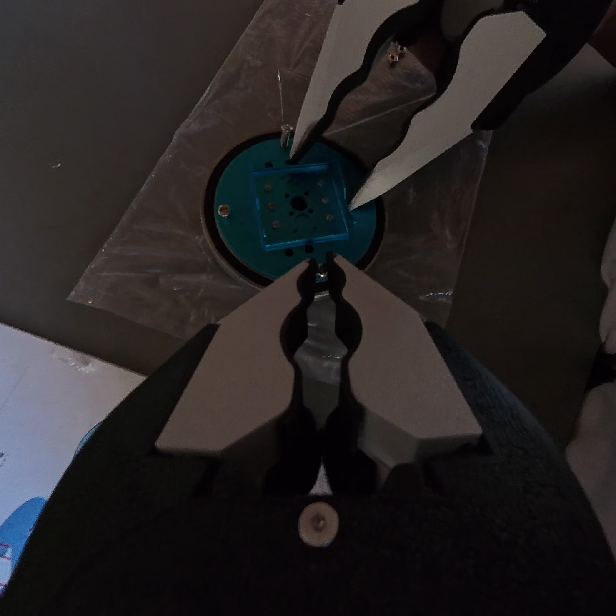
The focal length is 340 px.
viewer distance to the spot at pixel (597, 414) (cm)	17.5
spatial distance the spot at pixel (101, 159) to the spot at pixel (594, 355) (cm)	29.4
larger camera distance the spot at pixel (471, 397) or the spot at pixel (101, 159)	spot at pixel (101, 159)
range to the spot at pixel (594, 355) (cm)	18.8
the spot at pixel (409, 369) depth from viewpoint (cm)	8.0
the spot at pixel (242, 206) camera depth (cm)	16.2
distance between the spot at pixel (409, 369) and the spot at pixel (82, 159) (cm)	19.3
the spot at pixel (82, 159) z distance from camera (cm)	17.6
